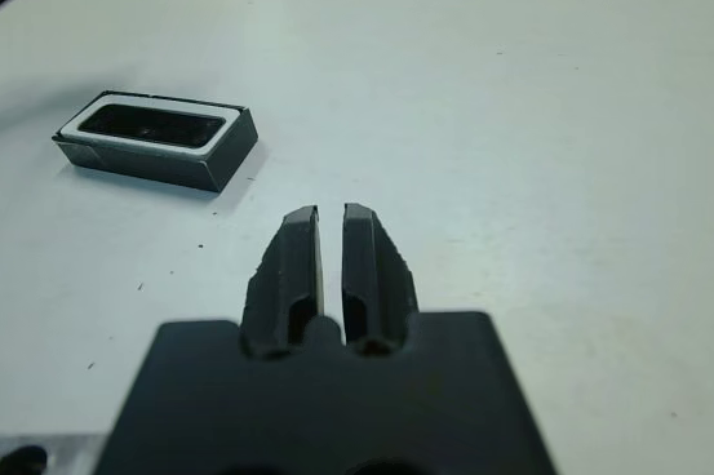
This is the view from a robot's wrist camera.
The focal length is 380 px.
Operator: Measure the box for me, longest side. (Unit: millimeters) Tell me briefly.
Robot: Roughly 109mm at its longest.
